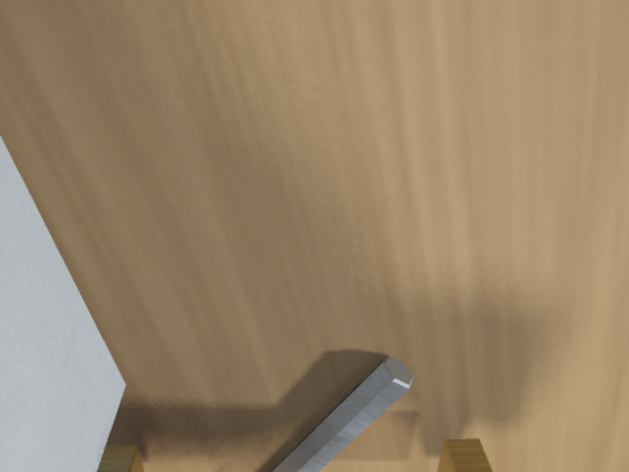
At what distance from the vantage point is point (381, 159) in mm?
85

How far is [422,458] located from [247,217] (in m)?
0.078

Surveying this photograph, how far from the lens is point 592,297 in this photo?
102mm

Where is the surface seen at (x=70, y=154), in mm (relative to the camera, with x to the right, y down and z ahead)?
(-38, -13, 82)

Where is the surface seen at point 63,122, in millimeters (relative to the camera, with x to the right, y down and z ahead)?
(-38, -17, 79)

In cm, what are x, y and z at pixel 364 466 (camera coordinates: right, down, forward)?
(1.2, 5.6, 12.7)

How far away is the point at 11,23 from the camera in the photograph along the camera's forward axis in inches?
2.83

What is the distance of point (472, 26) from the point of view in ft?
0.246

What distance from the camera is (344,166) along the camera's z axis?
85mm

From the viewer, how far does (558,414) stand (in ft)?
0.393

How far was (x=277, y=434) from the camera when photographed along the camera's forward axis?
0.392 ft

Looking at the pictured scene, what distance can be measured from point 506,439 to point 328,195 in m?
0.079

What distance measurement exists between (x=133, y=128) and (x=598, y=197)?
77 millimetres

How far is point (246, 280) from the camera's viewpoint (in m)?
0.096

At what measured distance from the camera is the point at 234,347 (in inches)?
4.13

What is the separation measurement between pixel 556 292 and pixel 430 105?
0.047 metres
